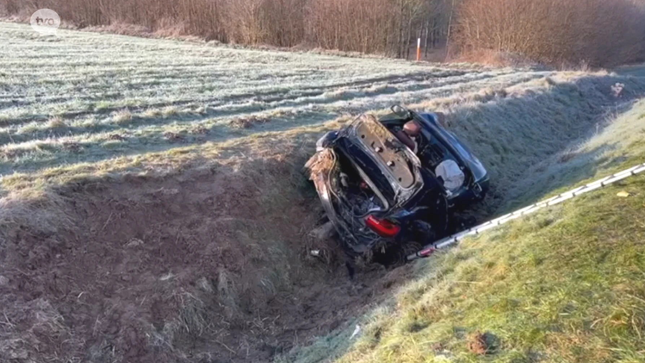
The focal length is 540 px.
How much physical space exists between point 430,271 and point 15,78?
45.1ft

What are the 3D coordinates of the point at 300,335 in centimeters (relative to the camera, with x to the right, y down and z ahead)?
(-25, 170, 595)

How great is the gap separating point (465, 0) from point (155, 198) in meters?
33.4

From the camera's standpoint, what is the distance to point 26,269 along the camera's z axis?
5236 millimetres

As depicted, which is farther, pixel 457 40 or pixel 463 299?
pixel 457 40

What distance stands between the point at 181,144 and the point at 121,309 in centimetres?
422

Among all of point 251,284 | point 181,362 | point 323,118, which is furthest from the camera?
point 323,118

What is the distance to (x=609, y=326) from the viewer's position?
397 cm

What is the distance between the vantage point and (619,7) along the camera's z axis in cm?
4041

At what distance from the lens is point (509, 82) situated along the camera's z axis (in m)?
20.3

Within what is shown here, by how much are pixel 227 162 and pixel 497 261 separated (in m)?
3.98

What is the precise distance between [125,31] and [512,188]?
1225 inches

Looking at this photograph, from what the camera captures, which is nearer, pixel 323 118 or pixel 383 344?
pixel 383 344

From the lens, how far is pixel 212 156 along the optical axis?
790 cm

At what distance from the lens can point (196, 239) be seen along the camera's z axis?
6397 millimetres

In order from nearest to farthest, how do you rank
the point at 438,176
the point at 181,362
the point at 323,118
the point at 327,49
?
the point at 181,362
the point at 438,176
the point at 323,118
the point at 327,49

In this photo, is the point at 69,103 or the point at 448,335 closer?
the point at 448,335

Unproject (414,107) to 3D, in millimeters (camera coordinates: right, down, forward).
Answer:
(2232, -1793, 13034)

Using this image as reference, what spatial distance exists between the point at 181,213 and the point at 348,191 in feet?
7.75

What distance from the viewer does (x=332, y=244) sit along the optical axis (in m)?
7.37

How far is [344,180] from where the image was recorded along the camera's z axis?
25.0 feet

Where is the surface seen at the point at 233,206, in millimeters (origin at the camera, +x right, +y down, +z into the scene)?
(-1169, 331, 7070)

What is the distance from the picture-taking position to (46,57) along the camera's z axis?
2049 centimetres
